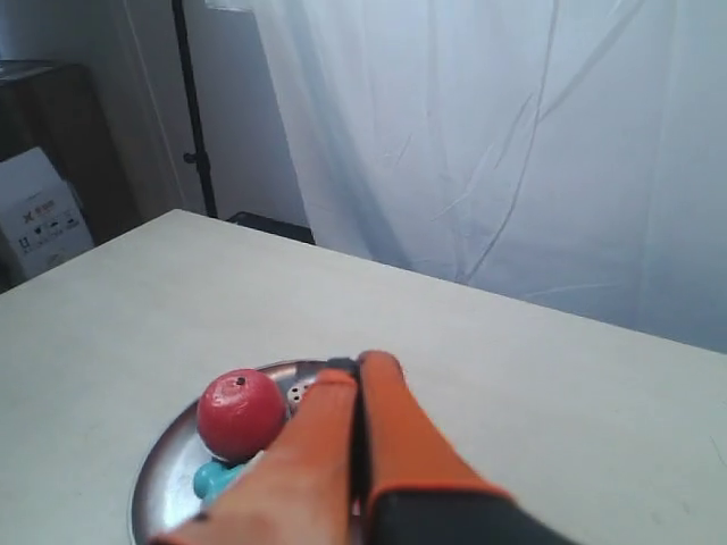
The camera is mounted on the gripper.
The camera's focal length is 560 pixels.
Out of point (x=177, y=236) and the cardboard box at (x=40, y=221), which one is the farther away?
the cardboard box at (x=40, y=221)

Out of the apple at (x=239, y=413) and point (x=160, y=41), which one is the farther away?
point (x=160, y=41)

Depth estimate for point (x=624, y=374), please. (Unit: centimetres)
58.0 centimetres

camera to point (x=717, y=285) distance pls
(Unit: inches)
26.6 inches

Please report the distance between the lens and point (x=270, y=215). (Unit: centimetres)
138.4 centimetres

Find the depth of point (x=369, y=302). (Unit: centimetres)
74.1 centimetres

